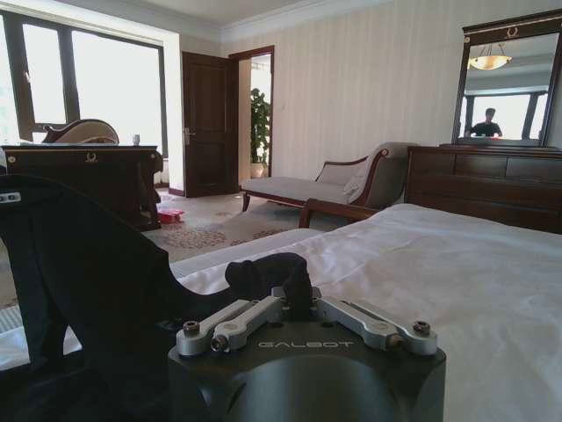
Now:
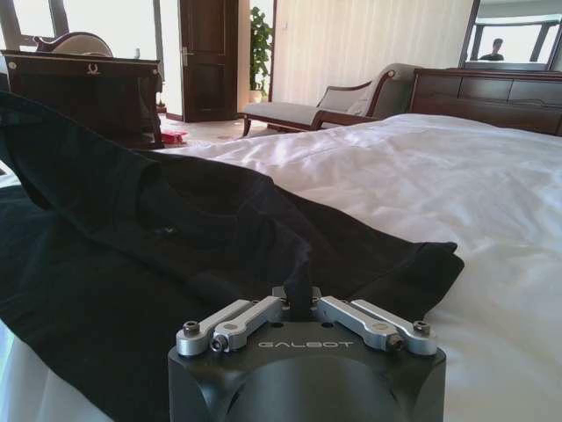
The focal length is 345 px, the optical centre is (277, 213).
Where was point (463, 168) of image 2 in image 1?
[448, 321]
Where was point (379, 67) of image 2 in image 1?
[374, 143]
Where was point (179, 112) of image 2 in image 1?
[181, 188]
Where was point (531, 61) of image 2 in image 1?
[524, 134]
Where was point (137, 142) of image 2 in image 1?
[133, 224]
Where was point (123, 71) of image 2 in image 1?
[122, 157]
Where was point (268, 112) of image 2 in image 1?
[266, 189]
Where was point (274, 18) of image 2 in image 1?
[272, 99]
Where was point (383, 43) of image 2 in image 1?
[376, 121]
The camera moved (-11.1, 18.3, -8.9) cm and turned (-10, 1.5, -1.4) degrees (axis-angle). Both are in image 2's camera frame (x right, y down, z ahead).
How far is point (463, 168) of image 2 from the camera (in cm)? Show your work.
Match in image 1: (448, 321)
Lens distortion: small
Corrected for the turn = (448, 321) rotated by (10, -1.5, 1.4) degrees = (429, 261)
Disparity in y = 261 − 168 = 93 px
Pixels from centre = 261 − 213 = 48 px
Depth = (focal length × move down − pixels from centre × move ahead) ÷ disparity = (345 × 18.3 − 48 × (-8.9)) ÷ 93 = (6313.5 − (-427.2)) ÷ 93 = 6740.7 ÷ 93 = 72.5 cm
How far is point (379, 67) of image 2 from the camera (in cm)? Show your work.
Match in image 1: (374, 143)
Lens distortion: small
Corrected for the turn = (374, 143) rotated by (10, -1.5, 1.4) degrees = (372, 81)
Disparity in y = 81 − 67 = 14 px
Pixels from centre = 81 − 213 = -132 px
Depth = (focal length × move down − pixels from centre × move ahead) ÷ disparity = (345 × 18.3 − (-132) × (-8.9)) ÷ 14 = (6313.5 − 1174.8) ÷ 14 = 5138.7 ÷ 14 = 367.1 cm
